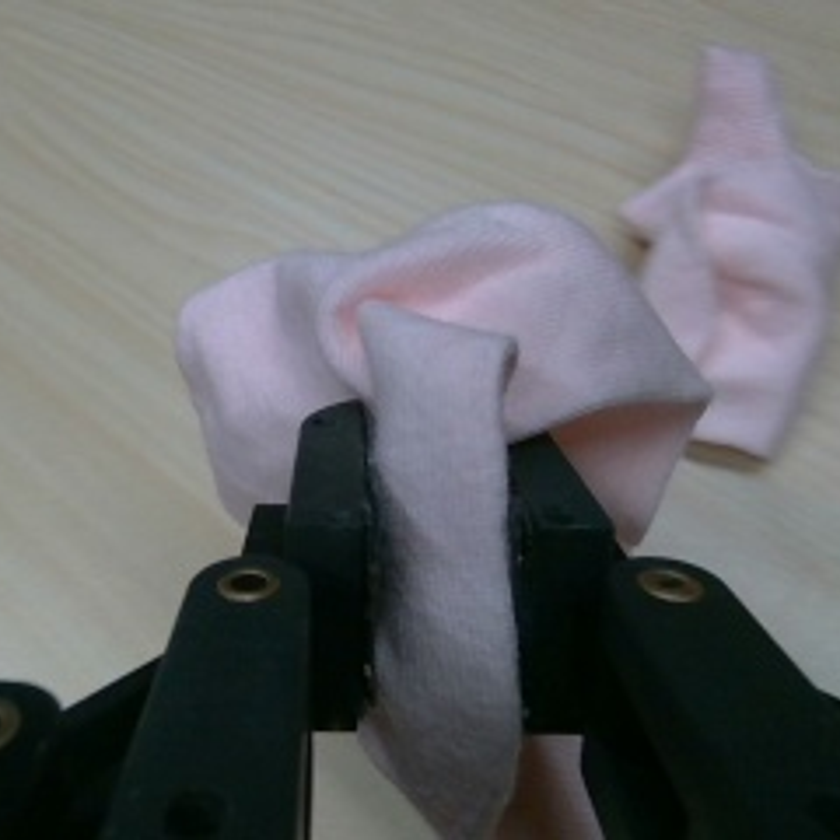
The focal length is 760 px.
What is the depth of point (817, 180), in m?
0.22
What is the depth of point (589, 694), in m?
0.08
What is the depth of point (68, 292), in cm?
25.6
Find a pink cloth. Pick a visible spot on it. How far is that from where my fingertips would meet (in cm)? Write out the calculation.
Where the fingertips would meet: pixel (409, 463), depth ~ 11.2 cm
Pink cloth: pixel (743, 218), depth ~ 21.6 cm
Forward = object depth - fingertip depth = 21.6 - 11.2 = 10.4 cm
Right of the fingertips ~ 10.4 cm
Down from the fingertips ~ -6.4 cm
Total distance = sqrt(forward**2 + right**2 + down**2) = sqrt(10.4**2 + 10.4**2 + (-6.4)**2) = 16.0 cm
